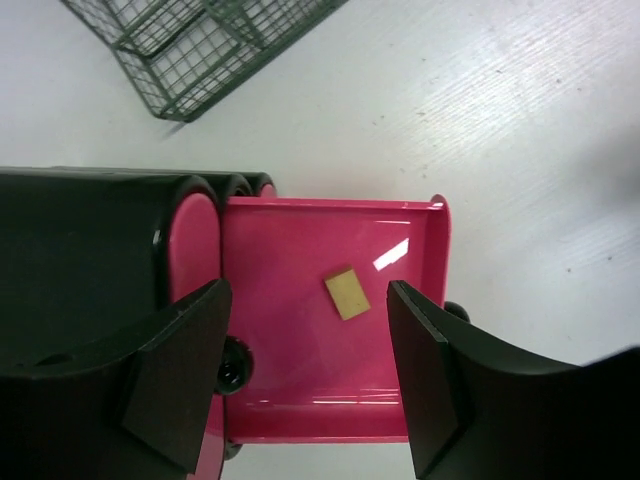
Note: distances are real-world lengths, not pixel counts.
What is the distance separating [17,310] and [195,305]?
5.31 inches

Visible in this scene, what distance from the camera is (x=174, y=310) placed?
0.107m

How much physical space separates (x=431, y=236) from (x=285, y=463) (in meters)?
0.286

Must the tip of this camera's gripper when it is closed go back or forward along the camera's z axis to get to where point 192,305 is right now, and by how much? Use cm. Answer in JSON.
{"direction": "back", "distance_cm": 3.7}

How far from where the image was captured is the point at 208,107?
1.089 feet

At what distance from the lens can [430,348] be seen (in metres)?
0.091

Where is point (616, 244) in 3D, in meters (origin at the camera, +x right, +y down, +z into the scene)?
(0.228, -0.001, 0.300)

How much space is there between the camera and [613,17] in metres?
0.272

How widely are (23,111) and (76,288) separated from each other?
28.7 centimetres

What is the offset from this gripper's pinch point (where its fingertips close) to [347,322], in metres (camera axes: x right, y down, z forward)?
(0.023, 0.039, 0.133)

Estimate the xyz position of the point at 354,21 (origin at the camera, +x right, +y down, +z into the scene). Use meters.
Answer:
(0.024, -0.173, 0.300)

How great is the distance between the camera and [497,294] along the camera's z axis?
32.3cm

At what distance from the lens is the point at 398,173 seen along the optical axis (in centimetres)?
31.7

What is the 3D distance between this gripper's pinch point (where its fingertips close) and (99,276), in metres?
0.100

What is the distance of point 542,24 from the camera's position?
0.280m

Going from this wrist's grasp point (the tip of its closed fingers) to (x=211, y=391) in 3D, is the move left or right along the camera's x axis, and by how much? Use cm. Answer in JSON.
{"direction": "left", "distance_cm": 3.0}

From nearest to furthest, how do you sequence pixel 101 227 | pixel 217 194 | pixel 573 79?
pixel 101 227 → pixel 217 194 → pixel 573 79

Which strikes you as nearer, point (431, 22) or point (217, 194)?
point (217, 194)

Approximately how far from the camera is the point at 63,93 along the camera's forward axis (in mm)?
352

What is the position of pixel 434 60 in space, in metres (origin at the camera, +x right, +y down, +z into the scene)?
(0.085, -0.141, 0.296)

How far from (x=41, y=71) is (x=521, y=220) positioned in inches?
17.26

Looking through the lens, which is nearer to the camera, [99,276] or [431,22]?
[99,276]

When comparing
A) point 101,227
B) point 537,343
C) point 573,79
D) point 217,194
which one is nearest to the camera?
point 101,227

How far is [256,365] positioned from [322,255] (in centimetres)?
9.7

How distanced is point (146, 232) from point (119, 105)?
0.236m

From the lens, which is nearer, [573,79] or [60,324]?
[60,324]

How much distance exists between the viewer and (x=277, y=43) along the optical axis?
0.313 metres
